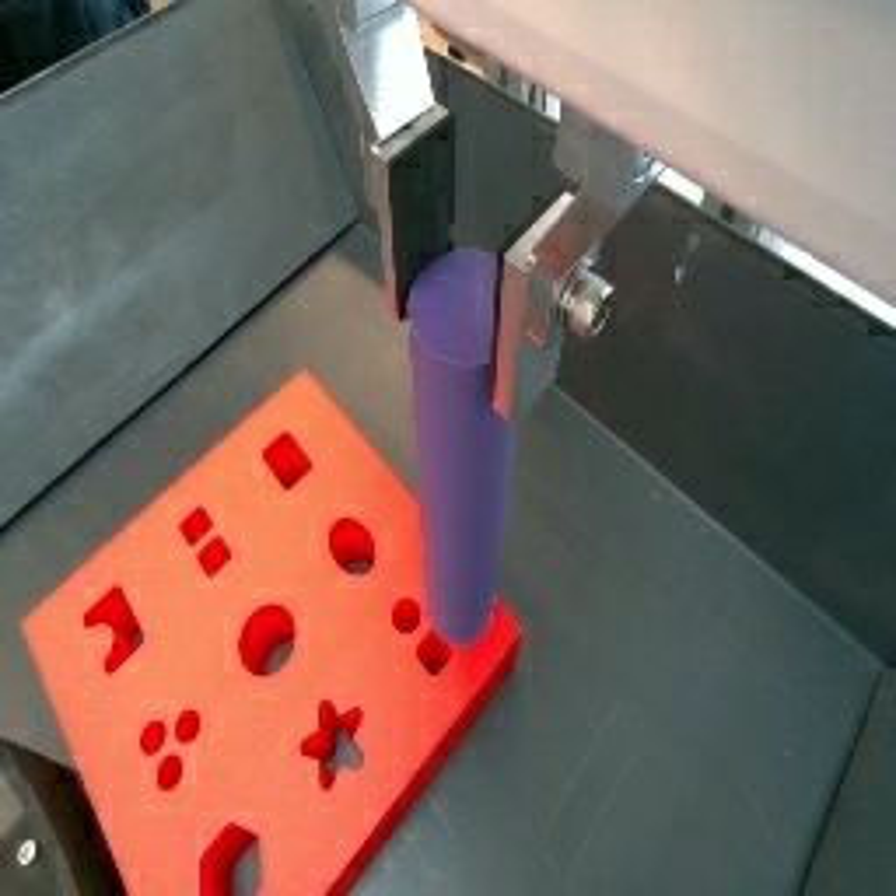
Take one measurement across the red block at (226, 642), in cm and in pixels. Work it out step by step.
Physical size ≈ 23.2 cm
Endpoints: (123, 525), (389, 827)
Apparent size = √((389 - 123)² + (827 - 525)²) = 402 px
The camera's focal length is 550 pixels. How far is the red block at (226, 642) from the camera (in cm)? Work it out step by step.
Depth = focal length × physical size / apparent size = 550 × 23.2 / 402 = 31.7 cm
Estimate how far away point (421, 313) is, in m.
0.143
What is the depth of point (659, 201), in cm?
31.7
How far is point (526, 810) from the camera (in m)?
0.334
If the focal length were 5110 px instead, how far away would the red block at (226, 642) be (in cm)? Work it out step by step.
Depth = focal length × physical size / apparent size = 5110 × 23.2 / 402 = 294.9 cm
